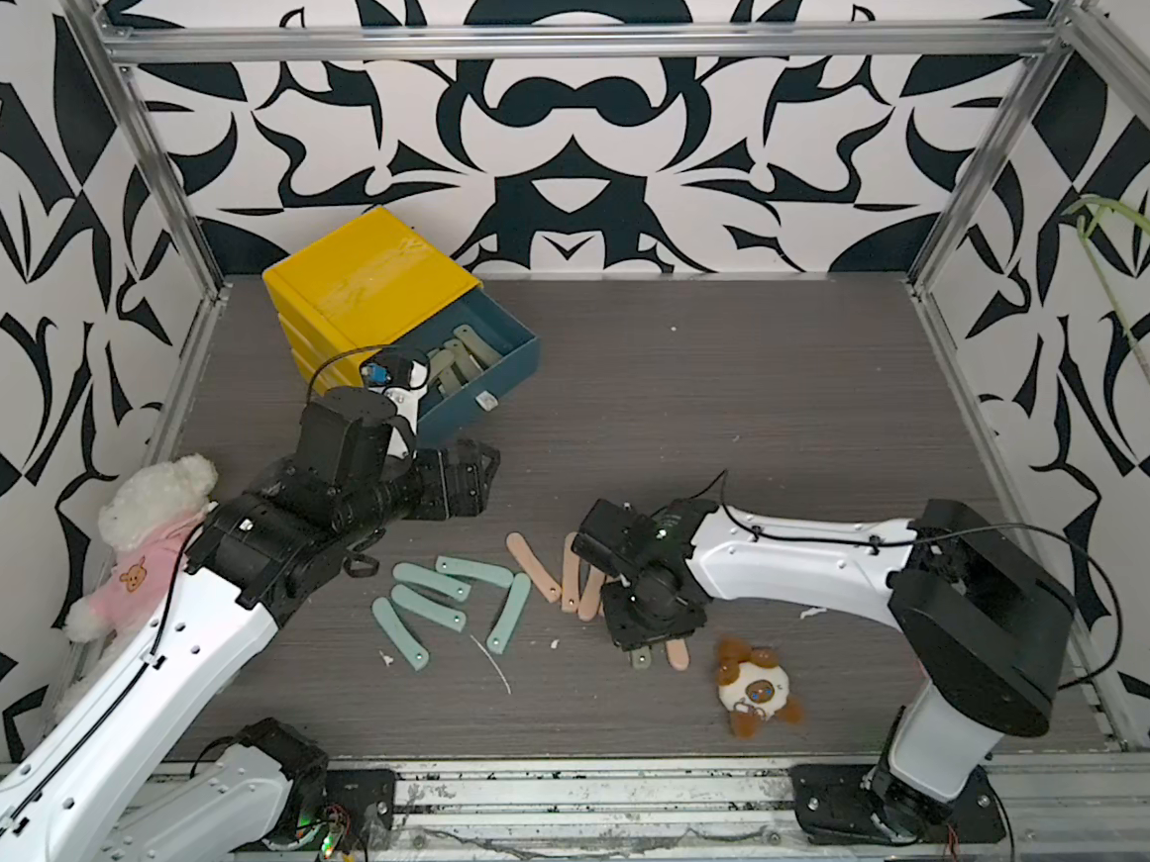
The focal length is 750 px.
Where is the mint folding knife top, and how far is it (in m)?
(499, 578), 0.908 m
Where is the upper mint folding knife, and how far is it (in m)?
(406, 573), 0.907 m
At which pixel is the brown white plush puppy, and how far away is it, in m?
(753, 682), 0.804 m
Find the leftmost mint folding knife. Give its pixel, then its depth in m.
(417, 656), 0.847 m
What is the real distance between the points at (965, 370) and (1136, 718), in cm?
50.7
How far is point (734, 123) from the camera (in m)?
1.07
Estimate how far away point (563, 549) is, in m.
0.93
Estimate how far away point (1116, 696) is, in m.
0.87
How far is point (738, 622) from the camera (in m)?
0.88
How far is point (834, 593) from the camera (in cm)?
52.8
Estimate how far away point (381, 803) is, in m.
0.75
